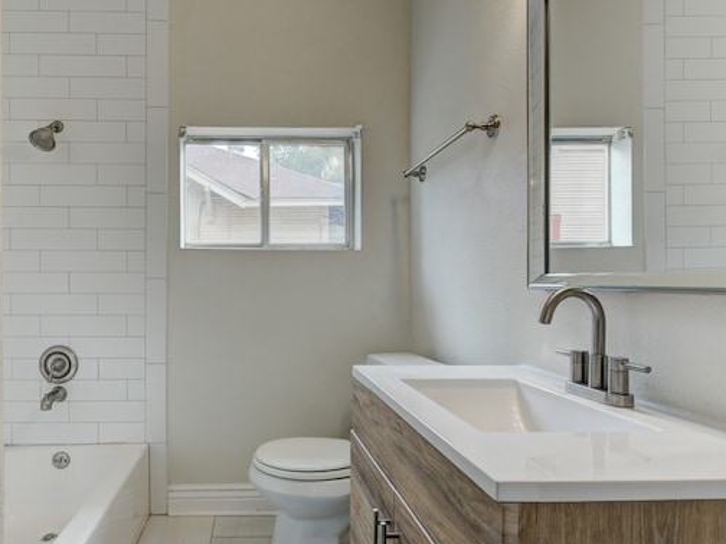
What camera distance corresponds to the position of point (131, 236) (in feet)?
7.64

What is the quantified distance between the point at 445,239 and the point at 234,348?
1104 millimetres

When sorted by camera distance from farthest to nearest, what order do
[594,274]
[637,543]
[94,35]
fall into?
1. [94,35]
2. [594,274]
3. [637,543]

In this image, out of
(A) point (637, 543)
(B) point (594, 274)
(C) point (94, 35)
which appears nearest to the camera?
(A) point (637, 543)

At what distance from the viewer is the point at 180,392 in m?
2.34

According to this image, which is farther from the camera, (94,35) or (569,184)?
(94,35)

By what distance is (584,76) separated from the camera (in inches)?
46.7

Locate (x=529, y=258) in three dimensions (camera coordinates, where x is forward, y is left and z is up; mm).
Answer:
(1365, -429, 36)

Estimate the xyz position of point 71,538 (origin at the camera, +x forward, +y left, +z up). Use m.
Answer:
(1.49, 0.88, -0.80)

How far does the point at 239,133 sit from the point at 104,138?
629mm

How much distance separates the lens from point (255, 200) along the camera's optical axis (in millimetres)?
2462

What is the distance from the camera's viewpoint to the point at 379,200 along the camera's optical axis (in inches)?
97.3

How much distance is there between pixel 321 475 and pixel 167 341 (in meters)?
1.05

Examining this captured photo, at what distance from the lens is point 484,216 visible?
1.66 meters

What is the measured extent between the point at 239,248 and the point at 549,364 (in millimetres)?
1537

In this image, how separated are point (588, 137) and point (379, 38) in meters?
1.60

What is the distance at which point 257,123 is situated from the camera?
2.38 meters

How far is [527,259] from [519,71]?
53 cm

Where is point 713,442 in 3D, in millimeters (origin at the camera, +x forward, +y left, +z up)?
(739, -478, -233)

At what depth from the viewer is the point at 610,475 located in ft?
1.94

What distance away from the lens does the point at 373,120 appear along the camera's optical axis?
96.9 inches

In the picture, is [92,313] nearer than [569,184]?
No

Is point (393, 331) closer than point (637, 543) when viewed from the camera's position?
No
